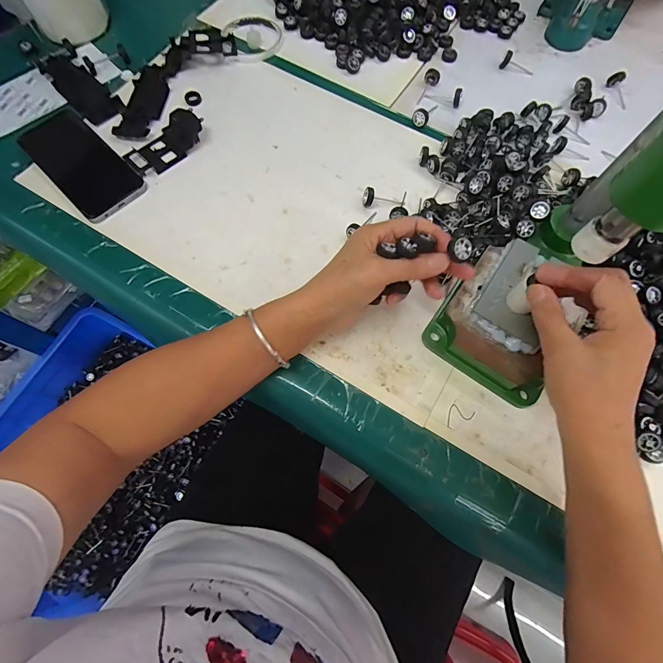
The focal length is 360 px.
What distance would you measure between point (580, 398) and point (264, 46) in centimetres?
56.8

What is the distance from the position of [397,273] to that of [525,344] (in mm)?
135

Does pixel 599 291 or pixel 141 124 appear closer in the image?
pixel 599 291

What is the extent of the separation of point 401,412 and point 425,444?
35mm

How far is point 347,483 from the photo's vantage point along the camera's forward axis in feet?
3.442

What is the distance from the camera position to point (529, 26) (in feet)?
1.712

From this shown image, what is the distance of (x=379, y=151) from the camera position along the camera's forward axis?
1.462 ft

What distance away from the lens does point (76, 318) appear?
2.740ft

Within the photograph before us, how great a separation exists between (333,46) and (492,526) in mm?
608

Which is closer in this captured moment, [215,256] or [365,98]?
[215,256]

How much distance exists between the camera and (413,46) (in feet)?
1.635

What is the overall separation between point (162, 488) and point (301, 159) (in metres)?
0.812

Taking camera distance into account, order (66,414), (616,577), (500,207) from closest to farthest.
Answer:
1. (616,577)
2. (66,414)
3. (500,207)

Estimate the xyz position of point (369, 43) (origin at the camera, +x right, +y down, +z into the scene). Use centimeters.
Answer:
(5.1, -39.0, 49.3)

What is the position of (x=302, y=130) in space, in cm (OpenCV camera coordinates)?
(-3.7, -25.3, 45.7)

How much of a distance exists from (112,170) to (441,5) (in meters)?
0.597

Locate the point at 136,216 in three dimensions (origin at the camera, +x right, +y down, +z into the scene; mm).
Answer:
(-219, -129, 409)

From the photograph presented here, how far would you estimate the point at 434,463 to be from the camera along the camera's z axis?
1.054ft

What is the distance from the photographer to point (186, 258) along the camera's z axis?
15.04 inches

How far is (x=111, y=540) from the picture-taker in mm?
841

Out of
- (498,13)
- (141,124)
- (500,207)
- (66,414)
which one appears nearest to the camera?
(66,414)

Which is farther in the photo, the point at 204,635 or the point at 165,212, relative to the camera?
the point at 165,212

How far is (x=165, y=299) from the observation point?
371mm
